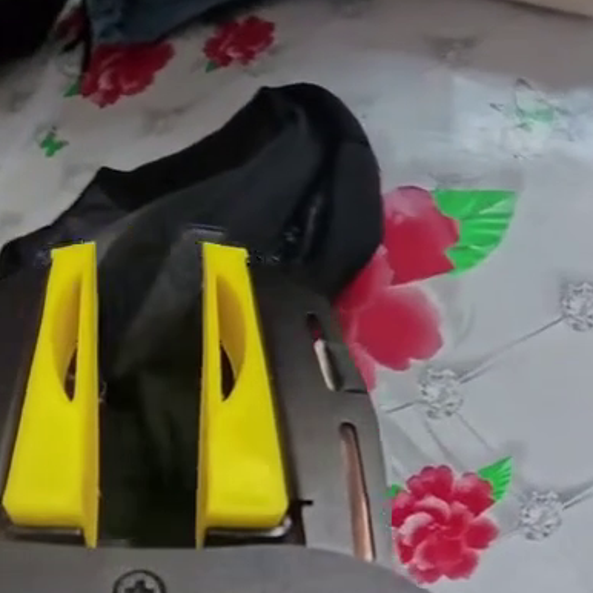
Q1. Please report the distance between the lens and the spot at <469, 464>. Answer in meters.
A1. 0.249

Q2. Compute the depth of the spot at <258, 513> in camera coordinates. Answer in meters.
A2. 0.064

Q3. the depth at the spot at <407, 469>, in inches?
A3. 10.1

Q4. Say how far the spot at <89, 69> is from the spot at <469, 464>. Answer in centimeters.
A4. 53.4

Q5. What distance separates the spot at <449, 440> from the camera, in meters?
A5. 0.255

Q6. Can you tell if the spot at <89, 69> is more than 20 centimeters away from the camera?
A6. yes

